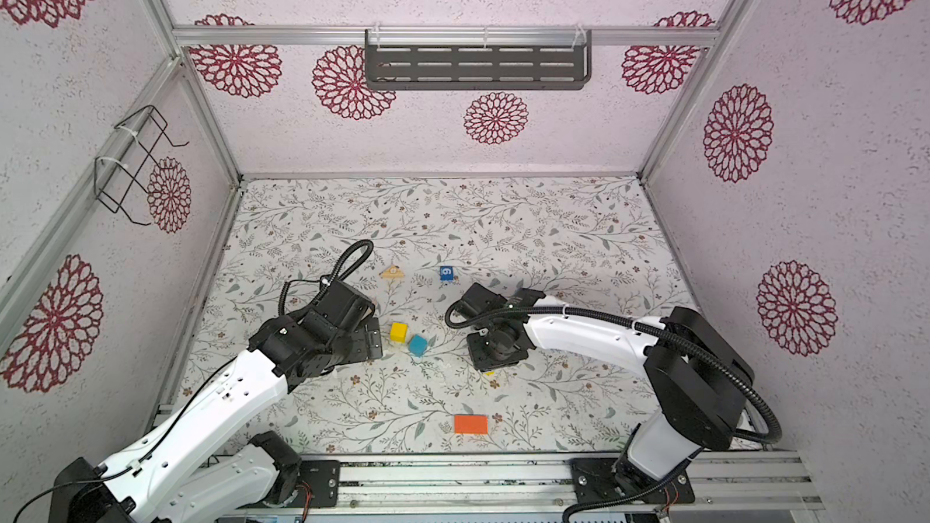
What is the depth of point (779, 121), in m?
0.84
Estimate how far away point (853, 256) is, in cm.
68.8
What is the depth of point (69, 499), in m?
0.39
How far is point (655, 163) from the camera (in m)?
1.22
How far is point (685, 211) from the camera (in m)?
1.12
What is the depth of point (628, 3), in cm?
91.7
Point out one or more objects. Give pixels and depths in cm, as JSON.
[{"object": "teal wood cube", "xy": [417, 345], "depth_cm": 92.4}, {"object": "orange rectangular wood block", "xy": [463, 424], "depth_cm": 82.0}, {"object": "yellow wood cube", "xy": [399, 331], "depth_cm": 91.3}]
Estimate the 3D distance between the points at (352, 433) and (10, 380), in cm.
51.8
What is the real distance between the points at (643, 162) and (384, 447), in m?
1.02
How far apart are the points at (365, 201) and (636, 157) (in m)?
0.79
